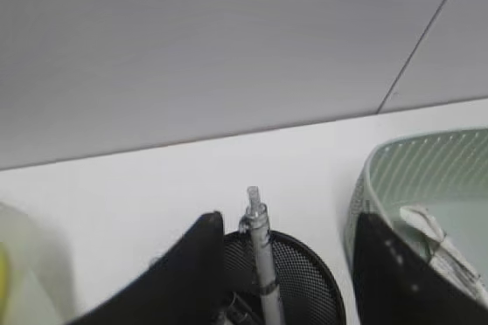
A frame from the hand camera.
How far does the camera sit from the pale pen at (264, 276)? Roughly is fine. Tell me briefly.

That's 9 inches.

How far does the camera sit from the waste paper at (442, 252)? Roughly is fine. Tell me briefly.

That's 13 inches.

Estimate how far the waste paper at (442, 252) sits to the left or right of the gripper tips. Roughly is fine. Tell me briefly.

About 5 inches to the right, I think.

To center the pale pen at (264, 276) on the gripper's axis, what sideways and vertical motion is required? Roughly is fine. Reply in plain English.

0 inches to the left and 3 inches down in the gripper's own frame.

